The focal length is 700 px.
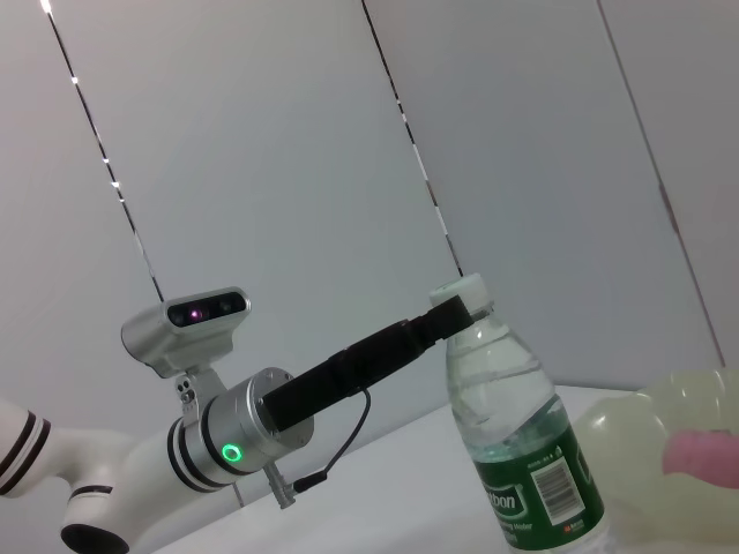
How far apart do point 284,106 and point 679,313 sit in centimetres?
56.2

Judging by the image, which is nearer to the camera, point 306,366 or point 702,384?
point 702,384

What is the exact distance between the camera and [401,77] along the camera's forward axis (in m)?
0.972

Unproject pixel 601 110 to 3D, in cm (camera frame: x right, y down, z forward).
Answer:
(21.6, -16.3, 68.0)

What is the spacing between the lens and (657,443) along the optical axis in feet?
1.761

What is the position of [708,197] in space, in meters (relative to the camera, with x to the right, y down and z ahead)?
(0.287, -0.070, 0.612)

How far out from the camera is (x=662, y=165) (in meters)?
0.643

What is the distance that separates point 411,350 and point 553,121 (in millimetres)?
418

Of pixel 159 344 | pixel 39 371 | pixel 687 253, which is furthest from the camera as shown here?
pixel 39 371

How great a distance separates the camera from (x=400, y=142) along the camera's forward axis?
1.002 m

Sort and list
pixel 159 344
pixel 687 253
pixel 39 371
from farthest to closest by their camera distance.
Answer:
1. pixel 39 371
2. pixel 687 253
3. pixel 159 344

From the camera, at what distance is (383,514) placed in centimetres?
68.4

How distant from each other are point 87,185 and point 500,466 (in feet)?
2.213

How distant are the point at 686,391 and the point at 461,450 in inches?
11.52

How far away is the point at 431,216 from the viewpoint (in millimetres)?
1014

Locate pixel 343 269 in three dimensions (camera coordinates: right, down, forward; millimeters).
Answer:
(-47, -13, 967)

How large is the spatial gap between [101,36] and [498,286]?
0.600 metres

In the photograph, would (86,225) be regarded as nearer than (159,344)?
No

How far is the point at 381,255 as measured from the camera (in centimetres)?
98.6

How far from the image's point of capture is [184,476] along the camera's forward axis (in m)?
0.469

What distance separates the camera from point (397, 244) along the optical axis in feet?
3.266

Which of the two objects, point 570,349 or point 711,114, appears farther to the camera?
point 570,349

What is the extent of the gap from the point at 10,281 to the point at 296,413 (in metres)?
0.553
